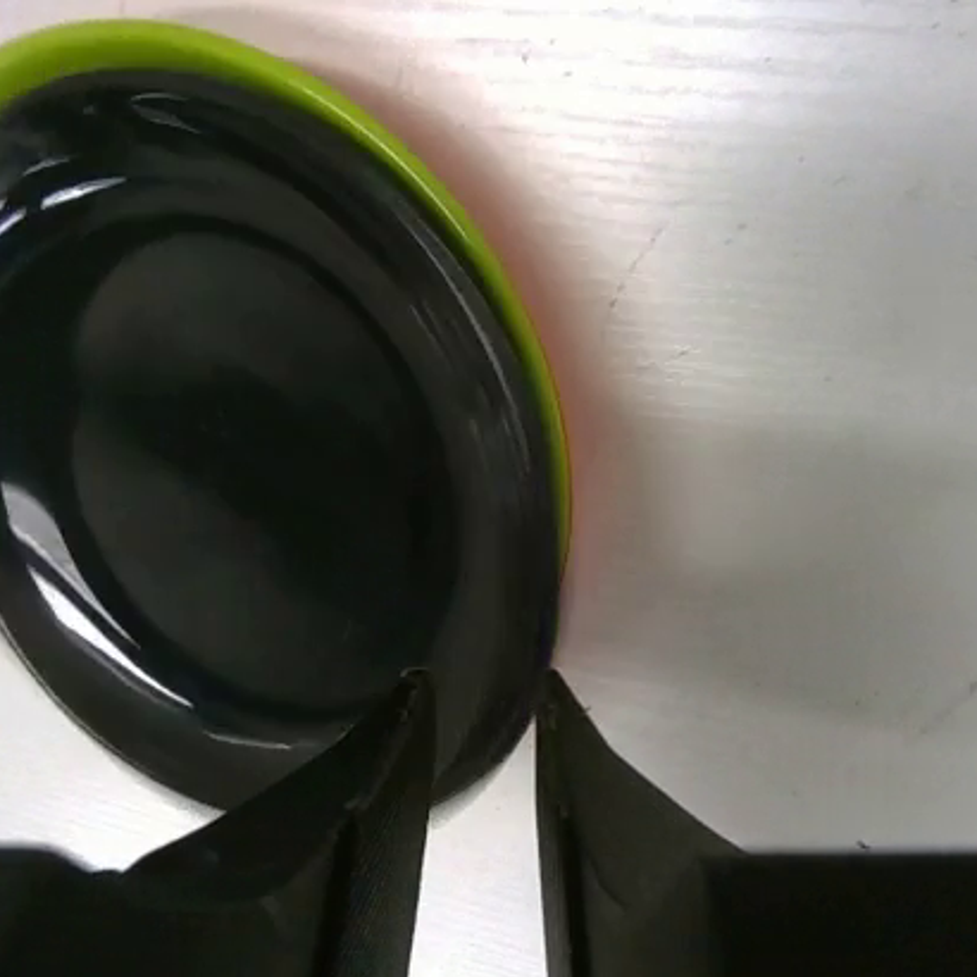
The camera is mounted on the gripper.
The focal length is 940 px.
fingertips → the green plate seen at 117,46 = 12 cm
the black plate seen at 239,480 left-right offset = left 5 cm
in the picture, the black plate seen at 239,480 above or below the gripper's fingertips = above
